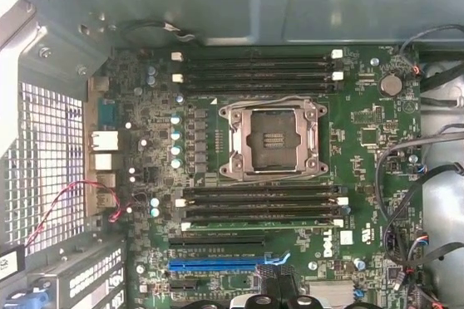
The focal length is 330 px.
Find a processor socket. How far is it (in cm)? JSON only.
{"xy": [273, 134], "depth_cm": 31.7}
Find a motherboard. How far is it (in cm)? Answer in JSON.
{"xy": [250, 146], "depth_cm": 31.5}
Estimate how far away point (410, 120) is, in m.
0.320
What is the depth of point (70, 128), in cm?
26.2
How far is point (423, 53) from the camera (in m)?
0.331
